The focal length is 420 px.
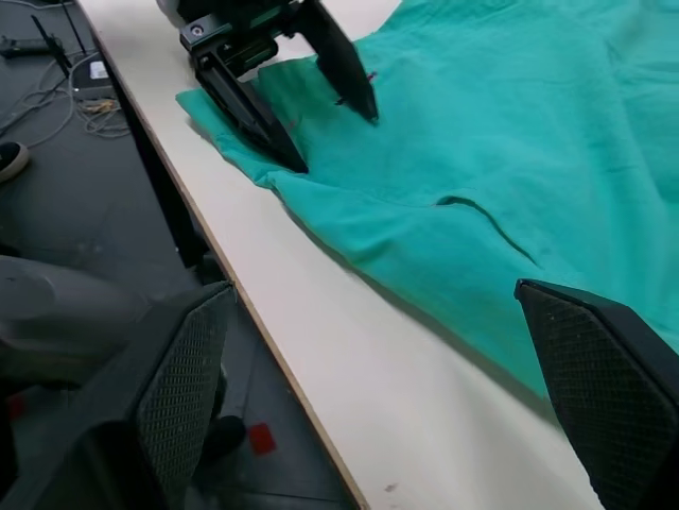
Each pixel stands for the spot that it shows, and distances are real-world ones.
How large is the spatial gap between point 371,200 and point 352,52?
0.10m

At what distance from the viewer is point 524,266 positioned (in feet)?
0.53

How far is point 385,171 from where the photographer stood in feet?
0.79

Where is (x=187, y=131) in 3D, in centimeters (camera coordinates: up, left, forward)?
(8.0, 9.7, 26.7)

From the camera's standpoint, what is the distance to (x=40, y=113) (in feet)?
4.07

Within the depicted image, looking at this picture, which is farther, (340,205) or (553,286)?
(340,205)

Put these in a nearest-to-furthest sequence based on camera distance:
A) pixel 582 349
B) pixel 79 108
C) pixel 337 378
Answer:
pixel 582 349
pixel 337 378
pixel 79 108

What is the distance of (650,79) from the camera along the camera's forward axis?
0.842ft

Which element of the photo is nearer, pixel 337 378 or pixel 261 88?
pixel 337 378

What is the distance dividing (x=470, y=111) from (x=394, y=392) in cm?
17.6

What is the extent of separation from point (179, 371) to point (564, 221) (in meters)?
0.18

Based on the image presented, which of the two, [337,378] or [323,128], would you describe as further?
[323,128]

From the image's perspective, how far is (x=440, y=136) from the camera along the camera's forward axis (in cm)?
24.2

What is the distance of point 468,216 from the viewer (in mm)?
174

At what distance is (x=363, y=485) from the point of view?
154mm

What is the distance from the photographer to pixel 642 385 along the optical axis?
0.205ft

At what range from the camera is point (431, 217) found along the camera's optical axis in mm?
180

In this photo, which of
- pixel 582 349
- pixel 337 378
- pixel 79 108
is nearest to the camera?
pixel 582 349

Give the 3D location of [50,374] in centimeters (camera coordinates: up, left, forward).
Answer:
(-9.3, 22.7, 32.7)

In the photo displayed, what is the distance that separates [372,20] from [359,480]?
0.33 meters

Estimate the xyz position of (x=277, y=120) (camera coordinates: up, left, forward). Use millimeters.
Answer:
(77, 34, 239)

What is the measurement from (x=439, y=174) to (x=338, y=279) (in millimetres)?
80
